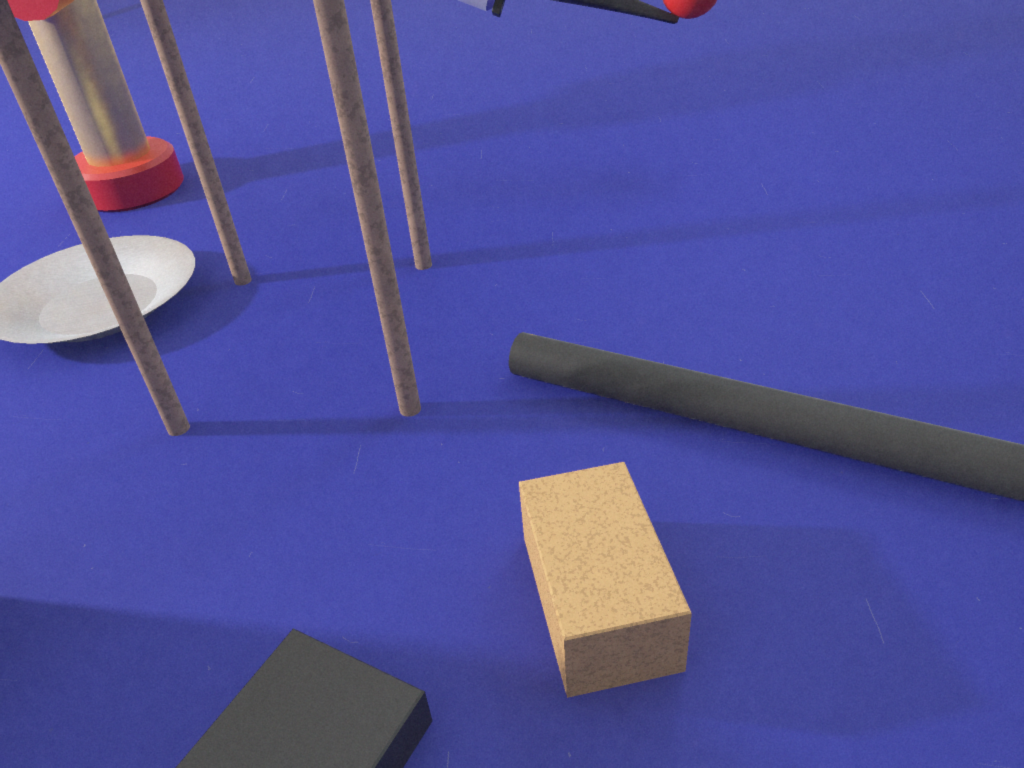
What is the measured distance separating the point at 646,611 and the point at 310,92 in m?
0.795

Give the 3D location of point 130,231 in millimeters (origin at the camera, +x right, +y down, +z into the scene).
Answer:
(-313, -125, 657)

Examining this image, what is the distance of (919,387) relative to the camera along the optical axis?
1.415 ft

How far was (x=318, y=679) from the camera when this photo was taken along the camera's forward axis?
295 millimetres

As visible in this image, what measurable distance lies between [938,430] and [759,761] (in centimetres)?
17.8

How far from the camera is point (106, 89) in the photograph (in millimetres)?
649

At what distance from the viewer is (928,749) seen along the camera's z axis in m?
0.280

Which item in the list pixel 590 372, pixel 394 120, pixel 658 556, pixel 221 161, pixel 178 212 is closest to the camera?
pixel 658 556

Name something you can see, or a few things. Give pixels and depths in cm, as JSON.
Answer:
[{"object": "box", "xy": [603, 580], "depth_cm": 30.0}]

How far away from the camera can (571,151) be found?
2.360 feet

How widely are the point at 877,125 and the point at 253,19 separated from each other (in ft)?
3.029

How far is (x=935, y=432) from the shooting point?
367 millimetres

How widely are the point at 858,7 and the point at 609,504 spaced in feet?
3.114

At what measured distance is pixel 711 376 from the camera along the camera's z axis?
0.412 m

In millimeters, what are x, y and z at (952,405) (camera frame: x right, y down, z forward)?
(230, 11, 418)

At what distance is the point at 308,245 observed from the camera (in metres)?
0.614

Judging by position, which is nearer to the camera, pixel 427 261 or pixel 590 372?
pixel 590 372

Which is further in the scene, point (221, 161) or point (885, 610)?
point (221, 161)
